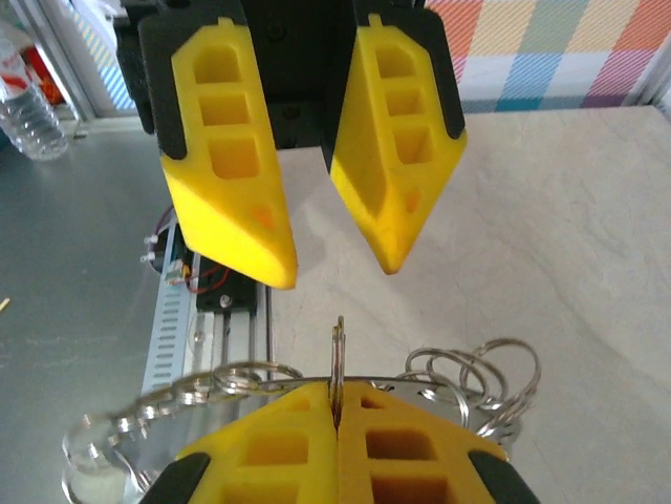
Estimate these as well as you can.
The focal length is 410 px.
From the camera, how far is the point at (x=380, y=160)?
4.1 inches
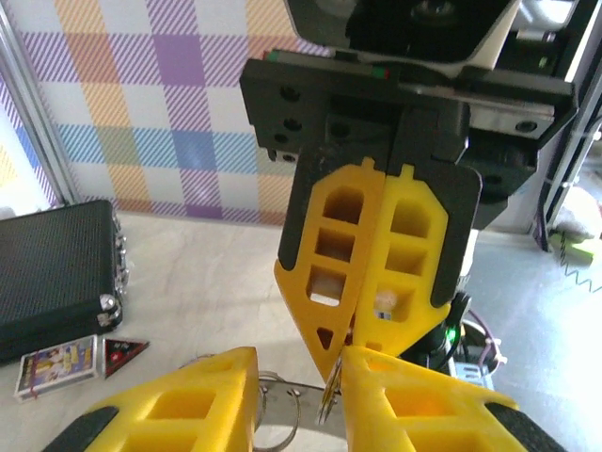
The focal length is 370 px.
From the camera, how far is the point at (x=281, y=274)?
4.2 inches
